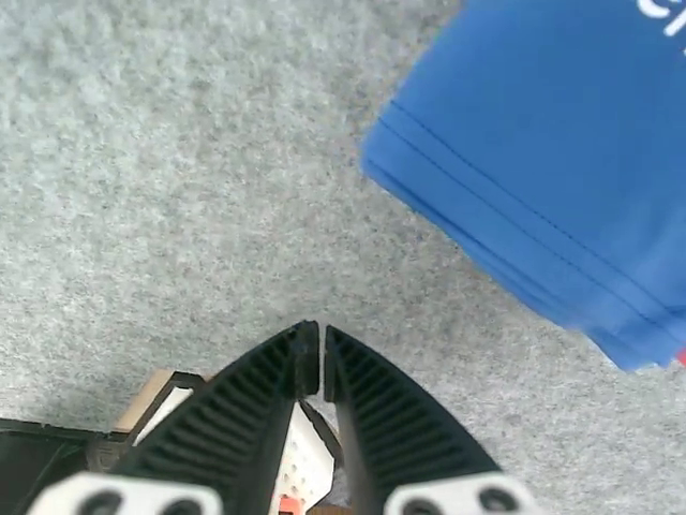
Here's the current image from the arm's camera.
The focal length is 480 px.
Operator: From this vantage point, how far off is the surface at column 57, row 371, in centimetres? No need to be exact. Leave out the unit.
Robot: 25
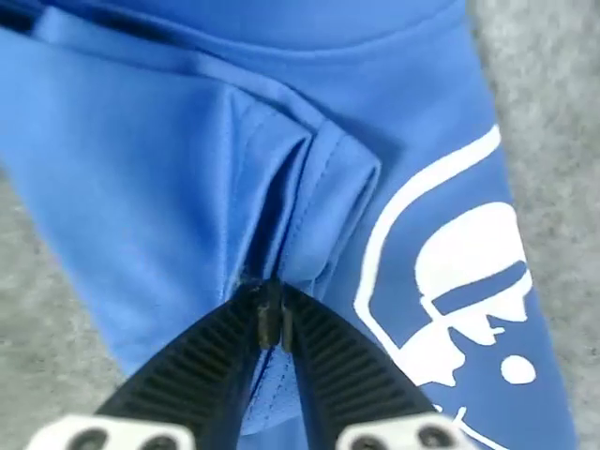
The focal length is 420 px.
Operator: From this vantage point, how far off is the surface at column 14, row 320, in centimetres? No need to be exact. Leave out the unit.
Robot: 15
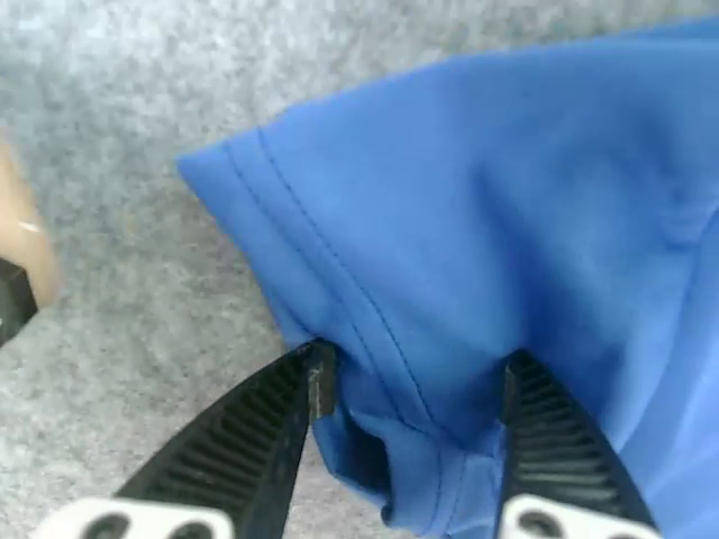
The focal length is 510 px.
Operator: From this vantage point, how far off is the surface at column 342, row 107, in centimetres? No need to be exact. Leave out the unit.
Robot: 9
